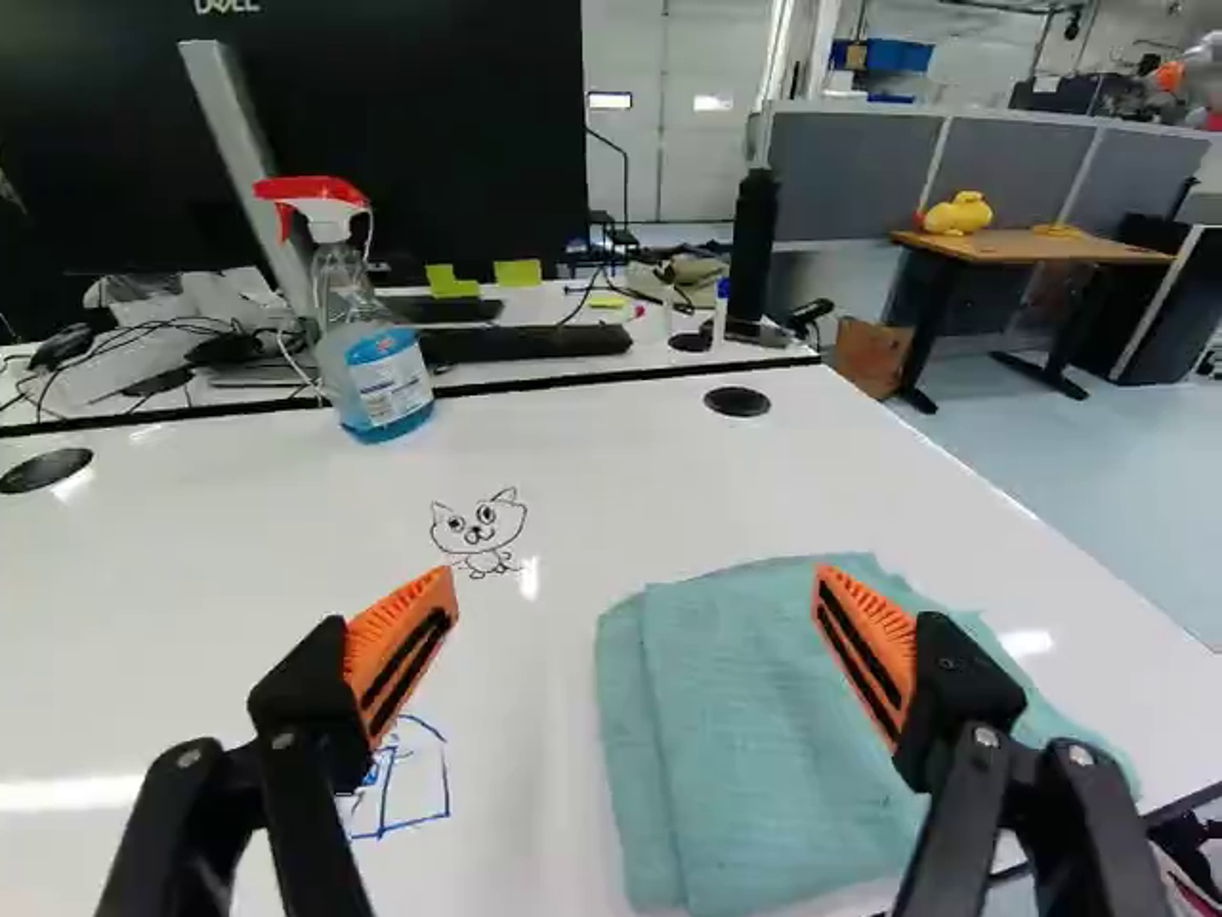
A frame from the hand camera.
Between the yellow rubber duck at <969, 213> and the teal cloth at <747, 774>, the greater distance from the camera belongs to the yellow rubber duck.
